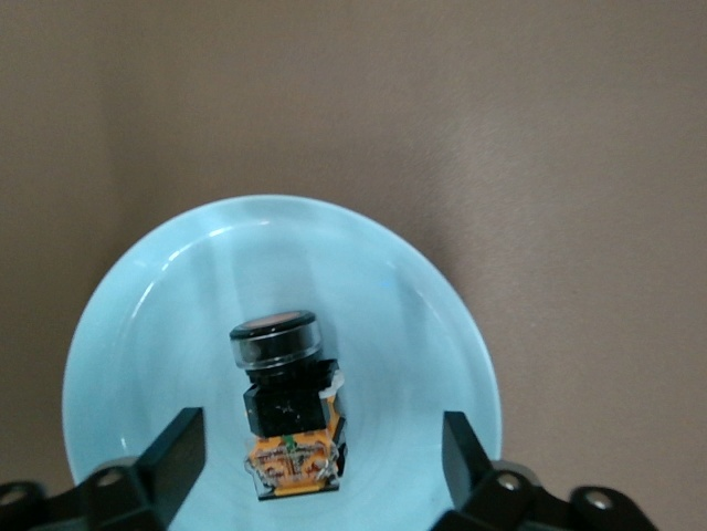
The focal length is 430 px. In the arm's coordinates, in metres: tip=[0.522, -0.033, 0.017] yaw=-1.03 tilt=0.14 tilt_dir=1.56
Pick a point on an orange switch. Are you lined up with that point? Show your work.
Orange switch: at (285, 404)
Going straight down, the gripper lands at: (327, 423)
Error right in the image ≈ -0.015 m
Error up in the image ≈ 0.008 m
Image right, in the arm's axes = (cos(yaw), sin(yaw)) = (cos(-1.03), sin(-1.03)) = (0.515, -0.857)
Image up, in the arm's axes = (-sin(yaw), cos(yaw)) = (0.857, 0.515)
Move = error right × image right + error up × image up = -0.015 × (0.515, -0.857) + 0.008 × (0.857, 0.515) = (-0.001, 0.017) m
Goal = tip + move = (0.522, -0.033) + (-0.001, 0.017) = (0.521, -0.016) m
Distance to move = √((-0.001)² + 0.017²) = 0.017 m
Lined up (within 0.02 m)? 0.017 < 0.02, so yes
